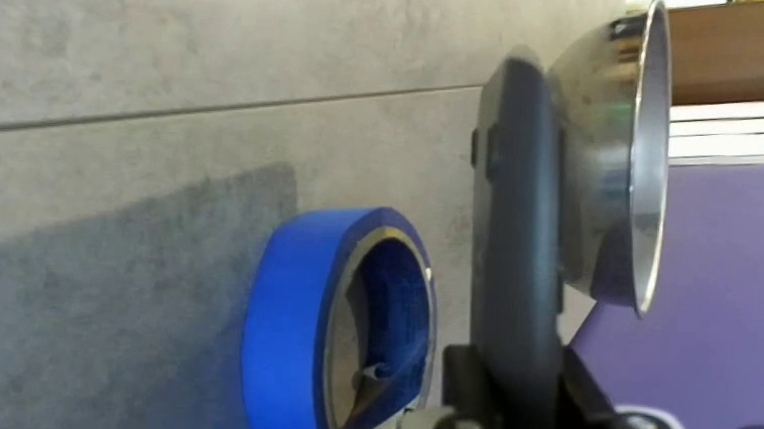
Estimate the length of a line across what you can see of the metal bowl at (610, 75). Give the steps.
Physical size ~ 16.3 cm
Edges: (608, 24), (616, 303)
Apparent size = sqrt((616 - 608)**2 + (303 - 24)**2) = 279 px
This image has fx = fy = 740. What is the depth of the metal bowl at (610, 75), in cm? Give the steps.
Depth = focal length * physical size / apparent size = 740 * 16.3 / 279 = 43.2 cm
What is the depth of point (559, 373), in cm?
15.0
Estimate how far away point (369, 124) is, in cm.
27.7
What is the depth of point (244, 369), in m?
0.215
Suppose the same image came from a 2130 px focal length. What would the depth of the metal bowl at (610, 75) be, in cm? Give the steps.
Depth = focal length * physical size / apparent size = 2130 * 16.3 / 279 = 124.4 cm
